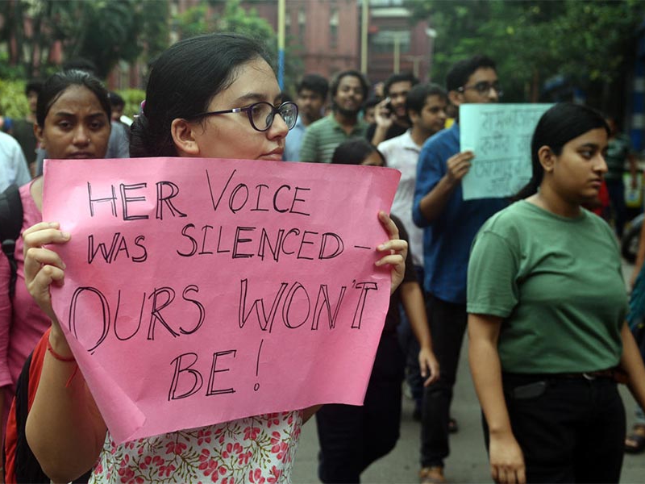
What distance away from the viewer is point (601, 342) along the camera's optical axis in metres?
3.01

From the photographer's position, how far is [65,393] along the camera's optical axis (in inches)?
69.1

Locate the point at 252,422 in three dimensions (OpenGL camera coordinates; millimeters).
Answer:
(-146, -376, -1876)

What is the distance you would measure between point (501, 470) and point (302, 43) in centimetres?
7458

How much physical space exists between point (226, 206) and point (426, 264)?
3129mm

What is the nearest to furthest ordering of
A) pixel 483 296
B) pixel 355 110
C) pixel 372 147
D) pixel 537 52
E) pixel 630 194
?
pixel 483 296, pixel 372 147, pixel 355 110, pixel 630 194, pixel 537 52

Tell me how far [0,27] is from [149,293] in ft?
92.4

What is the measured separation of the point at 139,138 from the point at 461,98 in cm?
332

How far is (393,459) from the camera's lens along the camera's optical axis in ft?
16.7

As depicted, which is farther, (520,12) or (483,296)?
(520,12)

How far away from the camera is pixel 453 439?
5.46 metres

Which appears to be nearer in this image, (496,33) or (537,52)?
(537,52)

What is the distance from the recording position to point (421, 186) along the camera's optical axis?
4.76 meters

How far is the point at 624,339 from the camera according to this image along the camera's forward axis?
3.19 metres

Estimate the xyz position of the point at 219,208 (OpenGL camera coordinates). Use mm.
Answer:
(-205, 67, -1790)

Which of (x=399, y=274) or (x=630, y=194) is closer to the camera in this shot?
(x=399, y=274)

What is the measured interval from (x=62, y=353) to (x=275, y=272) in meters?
0.45

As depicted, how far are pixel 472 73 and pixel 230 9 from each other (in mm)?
53718

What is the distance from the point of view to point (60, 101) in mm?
2933

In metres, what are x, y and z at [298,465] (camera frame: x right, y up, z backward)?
(-0.13, -1.24, -5.00)

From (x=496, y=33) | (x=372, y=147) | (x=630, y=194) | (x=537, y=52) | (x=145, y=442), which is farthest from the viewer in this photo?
(x=496, y=33)

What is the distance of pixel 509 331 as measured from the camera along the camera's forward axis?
3.02m

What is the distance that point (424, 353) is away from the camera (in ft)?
12.9
